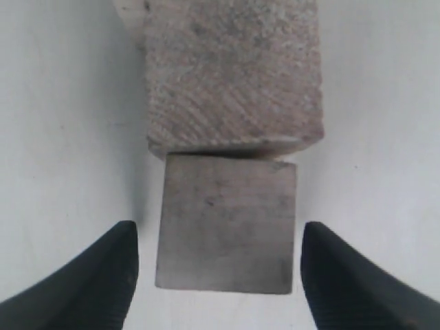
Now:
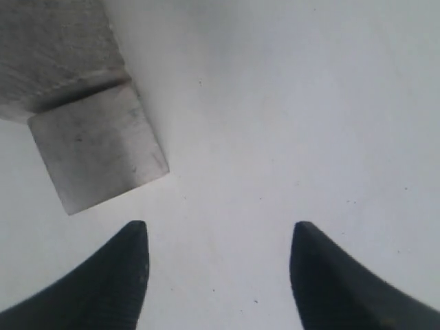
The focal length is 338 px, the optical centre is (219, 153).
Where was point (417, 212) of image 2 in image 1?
out of view
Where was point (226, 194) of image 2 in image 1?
hidden
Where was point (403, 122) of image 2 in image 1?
out of view
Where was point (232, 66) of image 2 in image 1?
[402, 155]
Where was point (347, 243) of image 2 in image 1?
out of view
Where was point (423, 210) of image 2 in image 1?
out of view
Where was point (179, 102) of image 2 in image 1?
[327, 179]
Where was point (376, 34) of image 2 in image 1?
out of view
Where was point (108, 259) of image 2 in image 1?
on the gripper
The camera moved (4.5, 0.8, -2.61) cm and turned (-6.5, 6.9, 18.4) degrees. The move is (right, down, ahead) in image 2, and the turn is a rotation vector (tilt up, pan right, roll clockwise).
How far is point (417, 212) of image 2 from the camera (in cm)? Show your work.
In image 1: out of view, so can't triangulate
Depth ~ 17.8 cm
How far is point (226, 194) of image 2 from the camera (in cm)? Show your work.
In image 1: hidden, so can't triangulate
Depth ~ 16.7 cm
